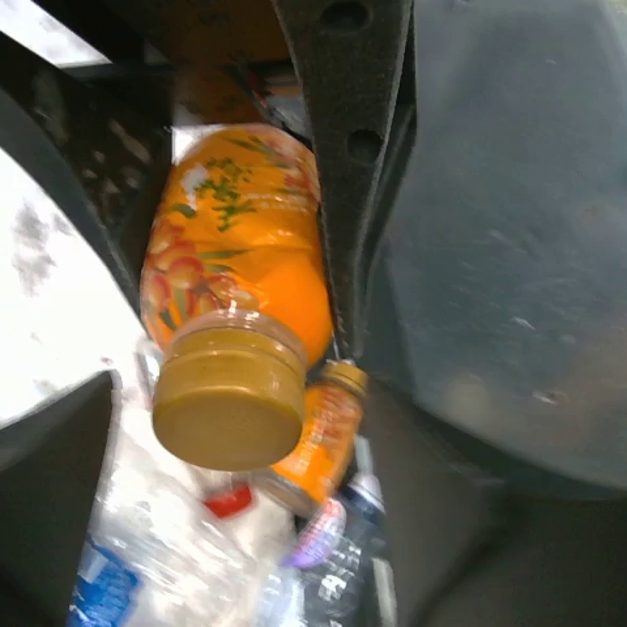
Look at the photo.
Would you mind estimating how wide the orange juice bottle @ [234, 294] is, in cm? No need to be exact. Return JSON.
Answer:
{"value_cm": 6}
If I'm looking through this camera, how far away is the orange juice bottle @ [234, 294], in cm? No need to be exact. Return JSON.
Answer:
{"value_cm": 14}
